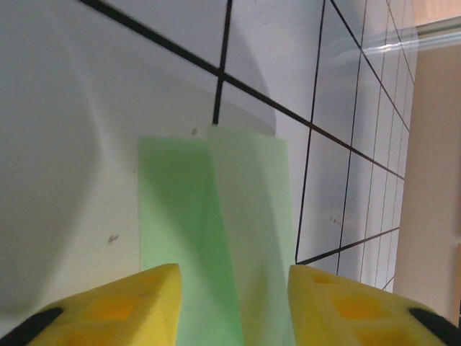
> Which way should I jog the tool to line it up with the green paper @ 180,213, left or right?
Left.
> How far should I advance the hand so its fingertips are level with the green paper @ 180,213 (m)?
Approx. 0.025 m.
